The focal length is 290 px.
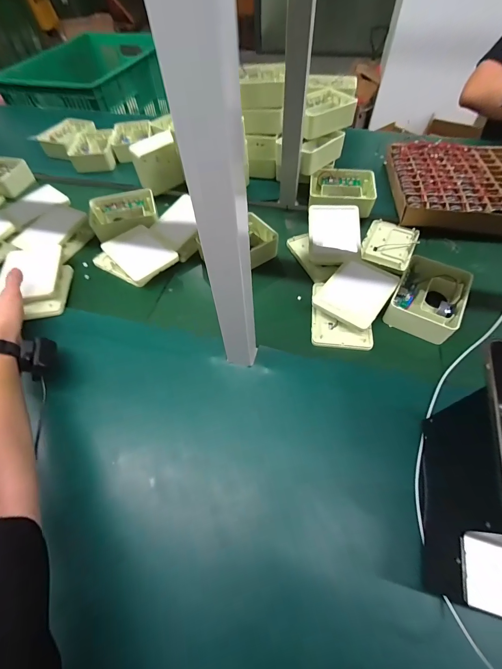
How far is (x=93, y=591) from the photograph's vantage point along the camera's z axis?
1.069ft

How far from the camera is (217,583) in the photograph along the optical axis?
0.351 metres

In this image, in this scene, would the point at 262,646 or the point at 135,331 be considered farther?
the point at 135,331

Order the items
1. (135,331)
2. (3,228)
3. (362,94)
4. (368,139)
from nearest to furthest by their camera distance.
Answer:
(135,331)
(3,228)
(368,139)
(362,94)

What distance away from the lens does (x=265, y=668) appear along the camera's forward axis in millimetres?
321

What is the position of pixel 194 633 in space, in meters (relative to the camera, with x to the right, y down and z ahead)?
(-0.063, 0.332, 0.324)

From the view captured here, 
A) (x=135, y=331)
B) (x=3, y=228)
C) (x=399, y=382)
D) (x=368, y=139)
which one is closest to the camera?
(x=399, y=382)

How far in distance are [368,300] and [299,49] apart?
41.8 centimetres

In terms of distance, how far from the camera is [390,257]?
57.9 centimetres

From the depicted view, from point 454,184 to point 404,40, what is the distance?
1.679 meters

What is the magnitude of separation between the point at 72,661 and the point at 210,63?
526 millimetres

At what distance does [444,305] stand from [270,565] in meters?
0.469

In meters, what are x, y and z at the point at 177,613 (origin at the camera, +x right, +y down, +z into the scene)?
(-0.082, 0.313, 0.326)

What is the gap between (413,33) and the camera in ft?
5.185

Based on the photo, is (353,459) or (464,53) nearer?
(353,459)

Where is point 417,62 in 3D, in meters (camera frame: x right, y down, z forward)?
(0.940, -1.540, 1.648)

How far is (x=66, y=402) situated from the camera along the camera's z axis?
0.435 meters

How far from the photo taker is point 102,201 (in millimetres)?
669

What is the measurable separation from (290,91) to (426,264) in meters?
0.389

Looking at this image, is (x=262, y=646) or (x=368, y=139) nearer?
(x=262, y=646)

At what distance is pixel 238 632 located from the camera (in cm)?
33.4

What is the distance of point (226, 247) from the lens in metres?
0.270

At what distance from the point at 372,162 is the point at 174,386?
0.802 m
